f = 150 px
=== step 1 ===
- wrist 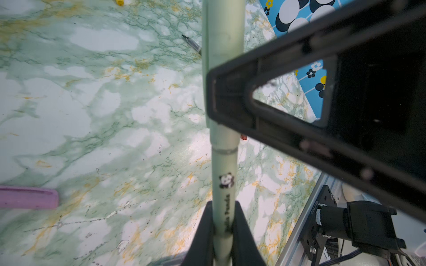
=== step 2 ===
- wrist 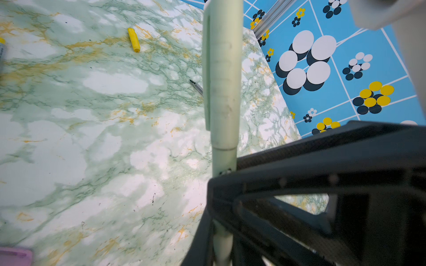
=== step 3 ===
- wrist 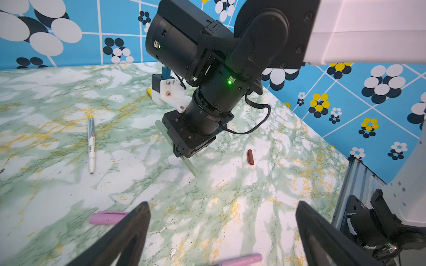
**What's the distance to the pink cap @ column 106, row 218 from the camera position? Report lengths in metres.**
0.228 meters

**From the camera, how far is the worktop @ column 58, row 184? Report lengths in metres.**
0.242 meters

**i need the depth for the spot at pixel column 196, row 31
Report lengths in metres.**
0.153 meters

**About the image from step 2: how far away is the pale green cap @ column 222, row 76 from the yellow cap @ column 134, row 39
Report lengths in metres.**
0.297 meters

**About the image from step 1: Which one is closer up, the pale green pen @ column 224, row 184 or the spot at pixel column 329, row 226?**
The pale green pen @ column 224, row 184

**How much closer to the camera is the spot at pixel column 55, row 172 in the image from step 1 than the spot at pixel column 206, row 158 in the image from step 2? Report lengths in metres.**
0.129 meters

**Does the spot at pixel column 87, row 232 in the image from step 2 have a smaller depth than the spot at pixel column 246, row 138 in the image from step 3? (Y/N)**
Y

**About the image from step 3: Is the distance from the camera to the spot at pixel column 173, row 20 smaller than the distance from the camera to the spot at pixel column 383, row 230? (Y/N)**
Y

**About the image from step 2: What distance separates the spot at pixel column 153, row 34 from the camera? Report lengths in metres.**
0.313 meters

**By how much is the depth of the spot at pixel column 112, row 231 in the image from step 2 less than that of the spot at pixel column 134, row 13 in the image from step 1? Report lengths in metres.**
0.087 meters

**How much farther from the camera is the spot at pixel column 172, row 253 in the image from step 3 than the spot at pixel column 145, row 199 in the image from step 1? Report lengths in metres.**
0.039 meters

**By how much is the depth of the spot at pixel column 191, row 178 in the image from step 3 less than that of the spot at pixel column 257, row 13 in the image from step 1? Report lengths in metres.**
0.212 meters

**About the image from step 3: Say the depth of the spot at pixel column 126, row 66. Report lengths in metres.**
0.479 meters

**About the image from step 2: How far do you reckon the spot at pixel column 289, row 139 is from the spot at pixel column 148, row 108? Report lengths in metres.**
0.451 meters

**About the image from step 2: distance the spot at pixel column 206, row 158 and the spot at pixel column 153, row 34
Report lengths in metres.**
0.266 meters

